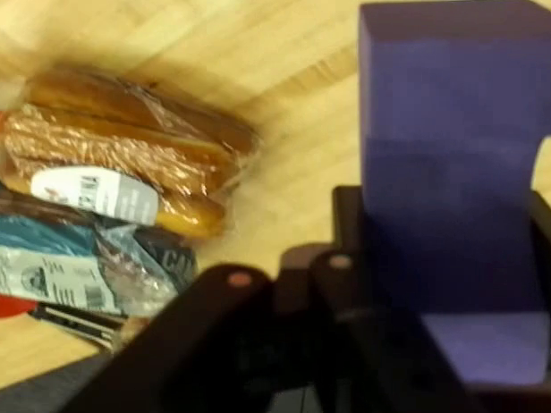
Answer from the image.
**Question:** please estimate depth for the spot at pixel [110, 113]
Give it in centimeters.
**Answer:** Around 54.8 cm

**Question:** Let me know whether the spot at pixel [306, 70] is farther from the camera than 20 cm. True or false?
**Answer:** True

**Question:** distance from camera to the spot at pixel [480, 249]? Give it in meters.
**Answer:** Around 0.136 m

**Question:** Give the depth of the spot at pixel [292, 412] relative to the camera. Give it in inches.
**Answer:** Around 129.6 in

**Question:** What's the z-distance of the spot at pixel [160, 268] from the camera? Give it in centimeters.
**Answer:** Around 61.9 cm

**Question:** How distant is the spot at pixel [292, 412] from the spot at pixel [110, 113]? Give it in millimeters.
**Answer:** Around 2958 mm

